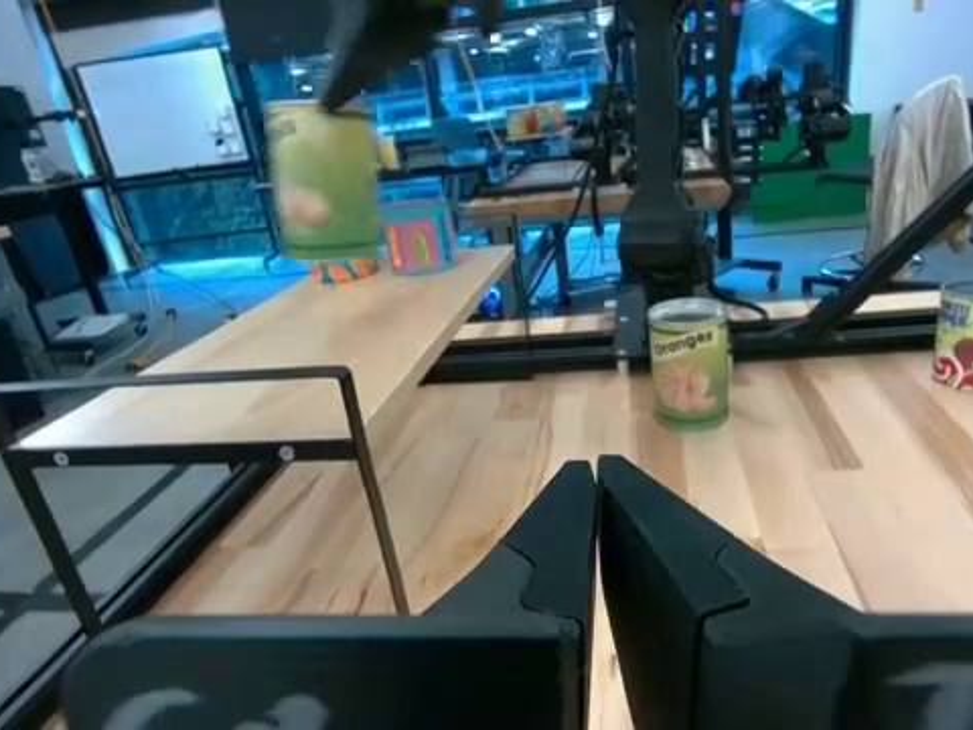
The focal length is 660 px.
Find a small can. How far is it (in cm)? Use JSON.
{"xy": [688, 321], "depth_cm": 54.4}
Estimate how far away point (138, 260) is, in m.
3.911
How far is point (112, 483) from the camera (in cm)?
236.3
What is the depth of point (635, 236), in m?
0.648
